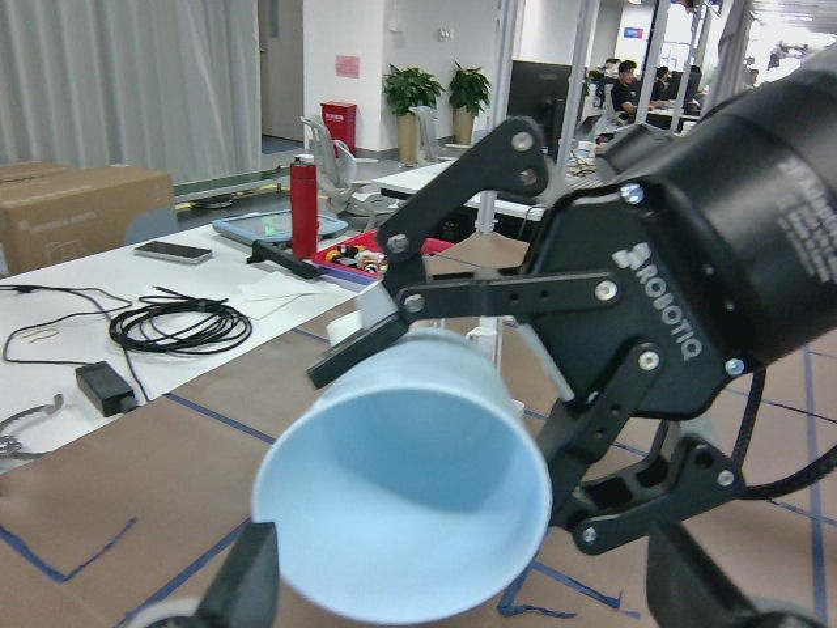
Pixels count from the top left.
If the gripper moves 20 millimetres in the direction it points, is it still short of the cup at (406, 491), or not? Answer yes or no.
yes
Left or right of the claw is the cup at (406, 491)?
left
